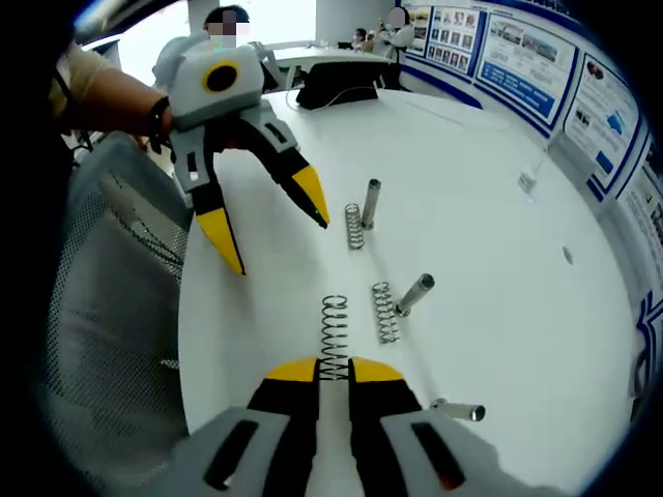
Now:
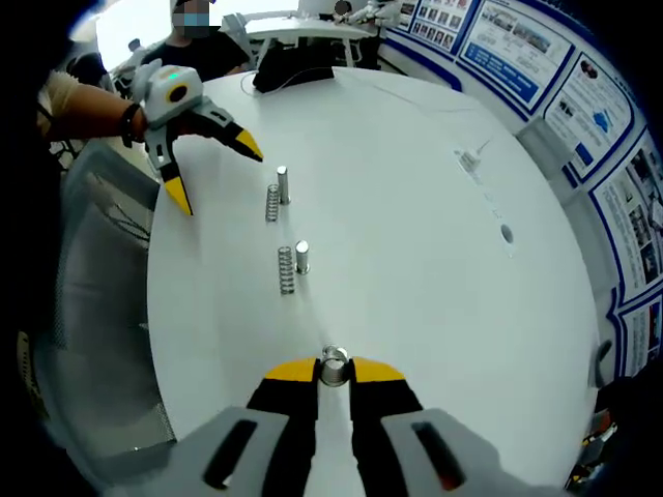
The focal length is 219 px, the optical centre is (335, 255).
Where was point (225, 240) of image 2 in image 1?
[292, 274]
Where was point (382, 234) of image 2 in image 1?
[476, 264]
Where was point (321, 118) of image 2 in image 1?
[381, 137]
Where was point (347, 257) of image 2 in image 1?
[447, 293]
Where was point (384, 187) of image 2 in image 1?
[465, 212]
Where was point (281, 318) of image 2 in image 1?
hidden
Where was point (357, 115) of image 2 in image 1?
[415, 135]
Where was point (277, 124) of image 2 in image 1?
[334, 141]
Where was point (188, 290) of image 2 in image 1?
[239, 339]
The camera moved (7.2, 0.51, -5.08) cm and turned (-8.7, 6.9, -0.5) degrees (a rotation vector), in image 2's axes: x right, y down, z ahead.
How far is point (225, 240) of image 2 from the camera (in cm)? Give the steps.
In image 1: (292, 274)
Lens distortion: too large to triangulate
Depth by eye ≈ 24.5 cm
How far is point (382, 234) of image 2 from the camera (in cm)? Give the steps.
In image 1: (476, 264)
Lens distortion: too large to triangulate
Depth by eye ≈ 28.0 cm
